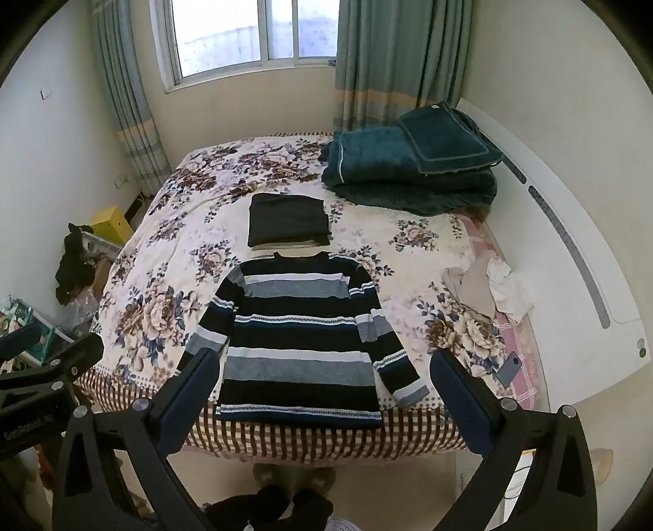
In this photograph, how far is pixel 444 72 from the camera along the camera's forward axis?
1.060 m

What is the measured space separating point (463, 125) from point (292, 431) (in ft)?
4.238

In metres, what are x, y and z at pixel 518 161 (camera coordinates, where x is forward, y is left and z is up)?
(0.772, -0.771, 0.474)

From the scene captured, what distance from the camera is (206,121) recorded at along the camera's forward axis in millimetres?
1642

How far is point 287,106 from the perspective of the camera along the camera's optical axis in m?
1.578

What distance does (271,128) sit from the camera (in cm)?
172.9

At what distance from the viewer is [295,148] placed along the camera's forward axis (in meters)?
1.428

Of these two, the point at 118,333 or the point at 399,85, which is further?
the point at 399,85

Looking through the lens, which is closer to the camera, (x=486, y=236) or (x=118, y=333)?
(x=118, y=333)

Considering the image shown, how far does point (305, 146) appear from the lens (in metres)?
1.438

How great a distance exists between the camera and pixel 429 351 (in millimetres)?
766

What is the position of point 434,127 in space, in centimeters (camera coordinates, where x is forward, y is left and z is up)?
(94.4, -45.8, 66.3)

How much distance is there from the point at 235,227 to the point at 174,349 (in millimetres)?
560

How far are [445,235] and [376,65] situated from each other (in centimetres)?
112.3

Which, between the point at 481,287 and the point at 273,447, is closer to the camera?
the point at 273,447

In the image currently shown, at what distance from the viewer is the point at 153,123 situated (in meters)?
1.551

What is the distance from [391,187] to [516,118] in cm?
68.2
